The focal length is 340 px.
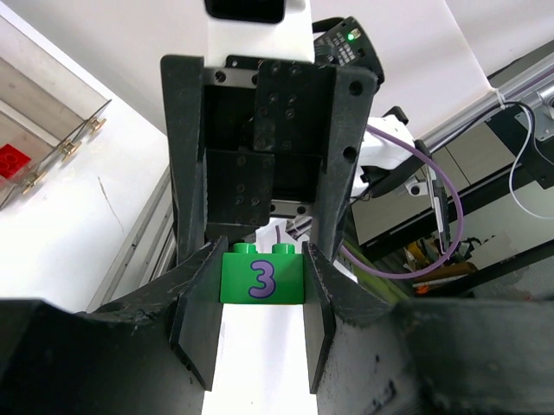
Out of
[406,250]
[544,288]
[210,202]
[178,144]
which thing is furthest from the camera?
[406,250]

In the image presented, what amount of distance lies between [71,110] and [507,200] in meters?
4.341

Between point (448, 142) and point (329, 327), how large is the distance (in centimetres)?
78.8

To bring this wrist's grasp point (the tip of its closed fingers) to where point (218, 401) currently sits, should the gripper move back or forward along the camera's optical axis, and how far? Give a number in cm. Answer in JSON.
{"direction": "back", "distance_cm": 8.6}

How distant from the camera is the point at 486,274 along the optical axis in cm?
393.0

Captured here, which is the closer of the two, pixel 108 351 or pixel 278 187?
pixel 108 351

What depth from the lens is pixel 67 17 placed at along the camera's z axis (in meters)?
0.629

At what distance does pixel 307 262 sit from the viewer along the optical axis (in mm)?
124

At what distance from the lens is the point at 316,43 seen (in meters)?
0.251

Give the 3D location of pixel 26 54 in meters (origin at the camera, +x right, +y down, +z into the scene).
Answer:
(-0.411, -0.256, 0.551)

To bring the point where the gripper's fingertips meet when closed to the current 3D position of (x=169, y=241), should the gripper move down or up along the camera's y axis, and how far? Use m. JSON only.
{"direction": "down", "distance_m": 0.037}

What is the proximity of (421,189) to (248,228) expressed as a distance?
0.816 metres

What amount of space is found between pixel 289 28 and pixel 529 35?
0.696m

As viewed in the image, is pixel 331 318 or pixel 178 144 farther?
pixel 178 144

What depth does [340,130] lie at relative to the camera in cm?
17.2

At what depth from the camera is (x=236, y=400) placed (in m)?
0.076

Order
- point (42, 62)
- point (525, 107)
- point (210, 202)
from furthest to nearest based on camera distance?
point (525, 107), point (42, 62), point (210, 202)

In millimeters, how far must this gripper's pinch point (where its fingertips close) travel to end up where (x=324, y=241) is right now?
34

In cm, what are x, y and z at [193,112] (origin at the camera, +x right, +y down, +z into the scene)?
(-4.1, -4.8, 16.6)

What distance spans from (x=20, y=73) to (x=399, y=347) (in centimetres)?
68.0

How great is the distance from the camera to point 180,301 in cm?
7.5

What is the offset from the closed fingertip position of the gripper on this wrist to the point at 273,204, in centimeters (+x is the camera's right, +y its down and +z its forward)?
(0.4, -2.0, 5.8)

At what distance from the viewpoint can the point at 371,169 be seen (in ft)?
1.704

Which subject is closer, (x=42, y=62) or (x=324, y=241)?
(x=324, y=241)

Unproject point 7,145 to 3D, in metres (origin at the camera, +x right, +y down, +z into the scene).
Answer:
(-0.338, -0.082, 0.421)

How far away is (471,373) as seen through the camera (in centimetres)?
2.9

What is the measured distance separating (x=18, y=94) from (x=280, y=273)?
1.926 feet
